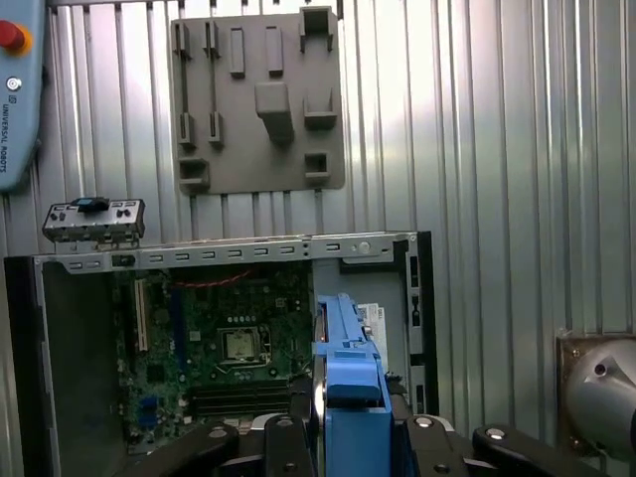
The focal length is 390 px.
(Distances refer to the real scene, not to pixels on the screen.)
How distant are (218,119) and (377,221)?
230 millimetres

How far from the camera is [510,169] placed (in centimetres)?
50.1

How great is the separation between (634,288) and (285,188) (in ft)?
1.55

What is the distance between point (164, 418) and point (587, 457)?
0.55 metres

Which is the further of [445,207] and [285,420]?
[445,207]

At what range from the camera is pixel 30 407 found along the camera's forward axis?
330mm

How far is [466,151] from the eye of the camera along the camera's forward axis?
1.638 feet

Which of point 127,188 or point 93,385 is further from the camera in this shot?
point 127,188

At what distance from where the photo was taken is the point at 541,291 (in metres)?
0.51

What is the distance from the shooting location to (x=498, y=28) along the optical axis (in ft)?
1.62

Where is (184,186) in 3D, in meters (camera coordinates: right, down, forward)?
(-0.165, -0.071, 0.486)

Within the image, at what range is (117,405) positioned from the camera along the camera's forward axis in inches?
18.95

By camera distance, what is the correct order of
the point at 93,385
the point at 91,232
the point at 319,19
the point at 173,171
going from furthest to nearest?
1. the point at 173,171
2. the point at 319,19
3. the point at 93,385
4. the point at 91,232

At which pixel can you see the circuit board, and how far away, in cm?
[229,348], 48.3 cm

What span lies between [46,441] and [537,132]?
2.044ft

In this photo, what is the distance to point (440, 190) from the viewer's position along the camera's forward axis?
0.50 m

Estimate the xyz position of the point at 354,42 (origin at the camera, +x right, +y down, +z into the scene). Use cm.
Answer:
(4.6, -25.4, 49.4)

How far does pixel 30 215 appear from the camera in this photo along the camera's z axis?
0.50m
